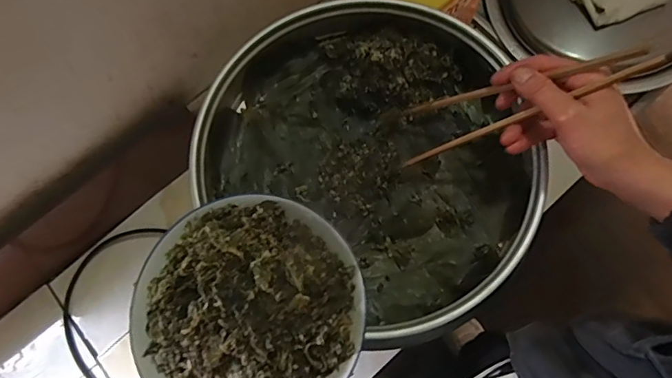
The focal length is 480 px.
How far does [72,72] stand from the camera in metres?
0.503

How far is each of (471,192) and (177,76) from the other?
15.34 inches

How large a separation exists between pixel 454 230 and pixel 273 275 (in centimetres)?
22.0

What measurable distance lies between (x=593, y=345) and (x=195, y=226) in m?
0.319

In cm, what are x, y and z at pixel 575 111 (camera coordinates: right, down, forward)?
(18.6, -6.0, 36.8)

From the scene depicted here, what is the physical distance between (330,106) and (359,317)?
25.4cm

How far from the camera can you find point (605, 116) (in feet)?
1.203

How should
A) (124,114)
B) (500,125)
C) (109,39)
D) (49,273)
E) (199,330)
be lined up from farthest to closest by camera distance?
(49,273) > (124,114) > (109,39) > (500,125) > (199,330)

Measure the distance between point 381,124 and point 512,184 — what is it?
5.99 inches

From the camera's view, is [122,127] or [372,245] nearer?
[372,245]

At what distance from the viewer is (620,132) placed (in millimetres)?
365

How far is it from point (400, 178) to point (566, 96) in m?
0.191

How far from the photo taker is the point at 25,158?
55.3cm

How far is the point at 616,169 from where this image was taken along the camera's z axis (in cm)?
36.9

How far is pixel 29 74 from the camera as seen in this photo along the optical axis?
0.472 meters

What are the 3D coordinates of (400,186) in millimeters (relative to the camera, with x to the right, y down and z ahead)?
(69, -3, 510)

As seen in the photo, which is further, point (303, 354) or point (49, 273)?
point (49, 273)

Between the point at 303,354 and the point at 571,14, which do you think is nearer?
the point at 303,354

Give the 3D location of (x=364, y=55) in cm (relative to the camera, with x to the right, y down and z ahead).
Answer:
(3.1, -14.4, 50.6)

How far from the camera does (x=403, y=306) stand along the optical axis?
0.474 m

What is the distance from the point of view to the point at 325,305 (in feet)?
1.215

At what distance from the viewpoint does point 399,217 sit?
0.503 m

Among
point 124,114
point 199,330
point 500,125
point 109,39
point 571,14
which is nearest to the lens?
point 199,330
